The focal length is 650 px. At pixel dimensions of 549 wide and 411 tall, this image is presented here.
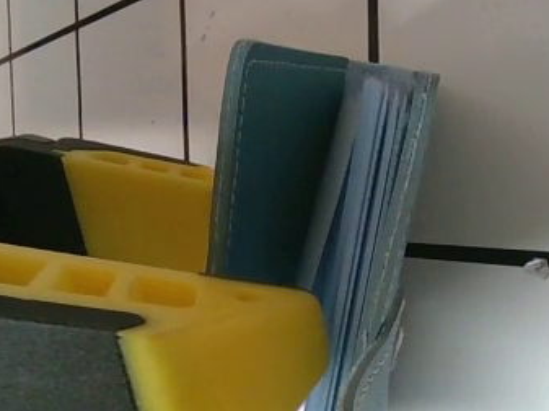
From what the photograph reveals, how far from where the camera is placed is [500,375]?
0.151m

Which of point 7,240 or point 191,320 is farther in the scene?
point 7,240

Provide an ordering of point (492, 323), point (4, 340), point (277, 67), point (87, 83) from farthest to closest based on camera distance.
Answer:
1. point (87, 83)
2. point (492, 323)
3. point (277, 67)
4. point (4, 340)

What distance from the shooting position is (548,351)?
0.141 meters

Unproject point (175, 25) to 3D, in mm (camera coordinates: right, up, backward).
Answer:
(-39, 71, -262)

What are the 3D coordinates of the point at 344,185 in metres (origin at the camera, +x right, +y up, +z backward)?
(0.015, 0.004, -0.135)

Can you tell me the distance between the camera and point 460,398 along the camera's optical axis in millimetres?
161

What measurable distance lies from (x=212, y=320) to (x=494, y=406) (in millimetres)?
90

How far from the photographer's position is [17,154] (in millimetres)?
168

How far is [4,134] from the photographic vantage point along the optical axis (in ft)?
1.408

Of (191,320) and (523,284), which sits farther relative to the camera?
(523,284)

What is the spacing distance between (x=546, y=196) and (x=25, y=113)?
0.334 m

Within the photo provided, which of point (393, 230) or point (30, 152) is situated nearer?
point (393, 230)

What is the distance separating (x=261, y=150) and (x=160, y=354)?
0.052m

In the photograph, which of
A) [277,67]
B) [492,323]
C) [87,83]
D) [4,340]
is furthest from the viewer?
[87,83]

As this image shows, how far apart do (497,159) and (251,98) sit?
0.210 feet

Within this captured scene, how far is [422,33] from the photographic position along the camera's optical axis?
0.547ft

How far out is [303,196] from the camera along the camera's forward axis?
13.7 centimetres

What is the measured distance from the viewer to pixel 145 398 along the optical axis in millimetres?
91

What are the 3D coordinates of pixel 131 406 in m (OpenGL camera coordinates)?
(-0.020, -0.028, -0.091)

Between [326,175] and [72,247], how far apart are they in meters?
0.075

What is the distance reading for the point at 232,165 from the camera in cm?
12.8

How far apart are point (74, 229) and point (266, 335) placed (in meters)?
0.085
